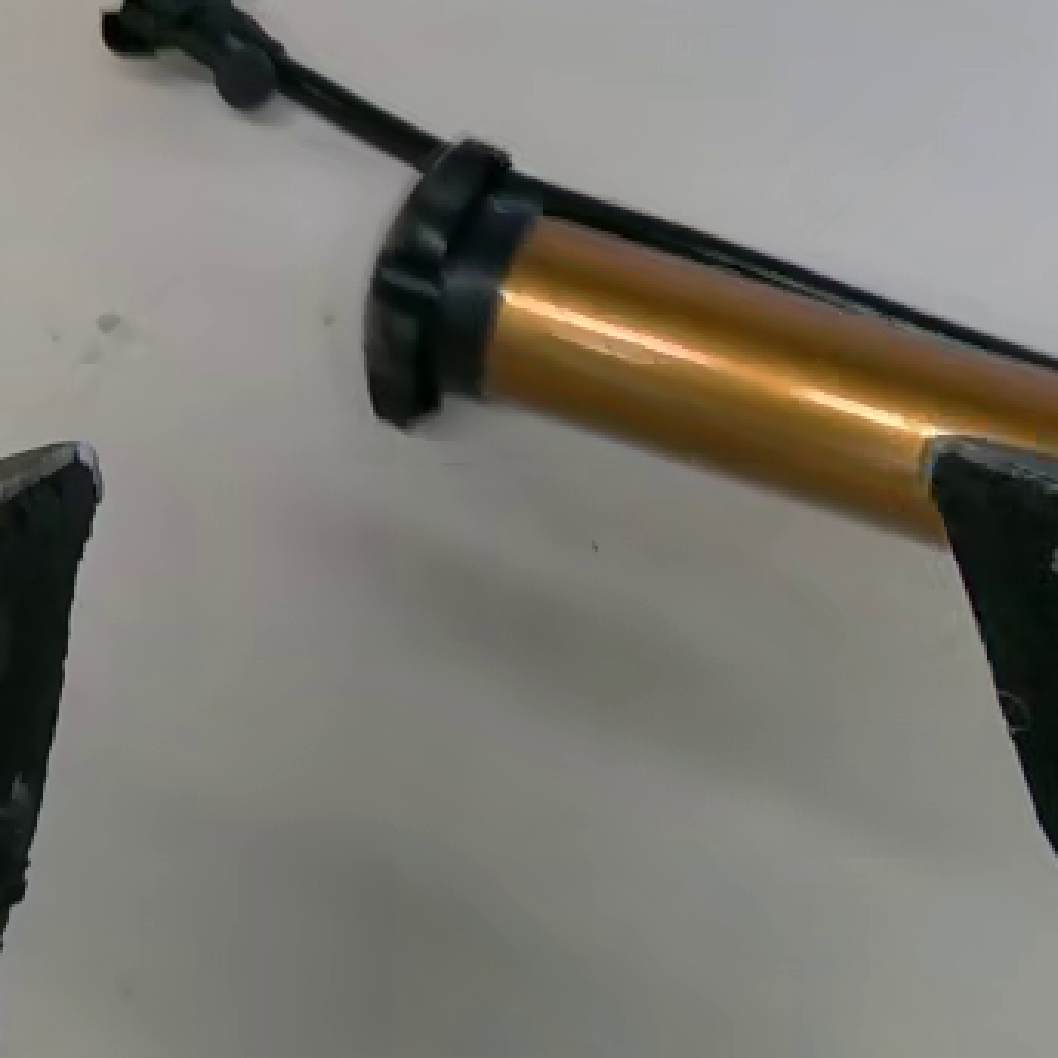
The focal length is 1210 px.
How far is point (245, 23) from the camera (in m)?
0.25
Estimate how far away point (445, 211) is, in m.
0.19
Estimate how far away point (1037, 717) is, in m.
0.09
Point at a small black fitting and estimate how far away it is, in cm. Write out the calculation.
Location: (451, 242)
Endpoints: (396, 425), (486, 146)
Span in the image = √((486 − 396)² + (425 − 146)²) = 293 px
Actual span ≈ 4.7 cm
Distance from the camera = focal length × actual span / span in the image = 1210 × 4.7 / 293 = 19.4 cm
